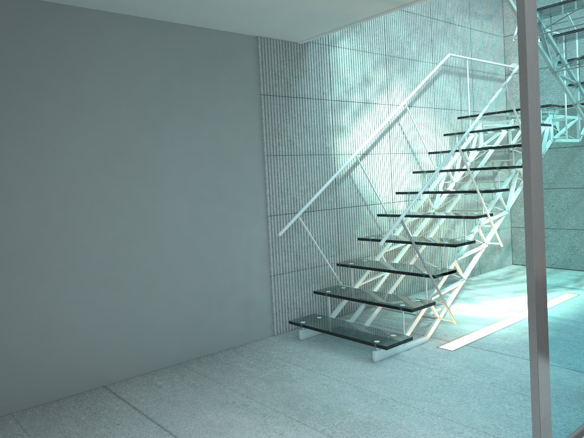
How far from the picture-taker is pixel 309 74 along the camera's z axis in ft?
12.3

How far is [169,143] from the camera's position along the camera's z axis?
3054mm

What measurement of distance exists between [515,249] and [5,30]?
5.05 m

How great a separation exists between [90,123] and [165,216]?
2.17 ft

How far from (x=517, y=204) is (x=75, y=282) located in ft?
14.9

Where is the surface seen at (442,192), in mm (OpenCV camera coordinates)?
(1110, -198, 3882)

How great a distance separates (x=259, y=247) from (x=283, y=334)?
0.62 m

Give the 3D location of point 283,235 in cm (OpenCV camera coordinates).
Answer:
(-6, 11, 362)

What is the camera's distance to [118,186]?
9.41 feet

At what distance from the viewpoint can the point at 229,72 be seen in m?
3.31

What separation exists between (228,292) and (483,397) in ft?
5.26

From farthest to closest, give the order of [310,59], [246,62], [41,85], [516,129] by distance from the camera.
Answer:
[516,129] → [310,59] → [246,62] → [41,85]

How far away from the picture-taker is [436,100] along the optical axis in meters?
4.74

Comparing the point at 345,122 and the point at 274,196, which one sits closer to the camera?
the point at 274,196

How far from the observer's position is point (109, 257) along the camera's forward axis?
2.85 metres

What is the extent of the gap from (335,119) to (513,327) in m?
1.88

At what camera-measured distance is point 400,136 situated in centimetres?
440

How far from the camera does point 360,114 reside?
4.09 m

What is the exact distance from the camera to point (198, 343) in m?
3.22

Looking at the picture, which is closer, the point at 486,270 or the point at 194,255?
the point at 194,255

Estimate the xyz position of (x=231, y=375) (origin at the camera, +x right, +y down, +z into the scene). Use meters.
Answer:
(-0.33, 0.85, 2.89)

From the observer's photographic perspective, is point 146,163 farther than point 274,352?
No

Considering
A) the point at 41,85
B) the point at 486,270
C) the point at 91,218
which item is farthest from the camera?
the point at 486,270
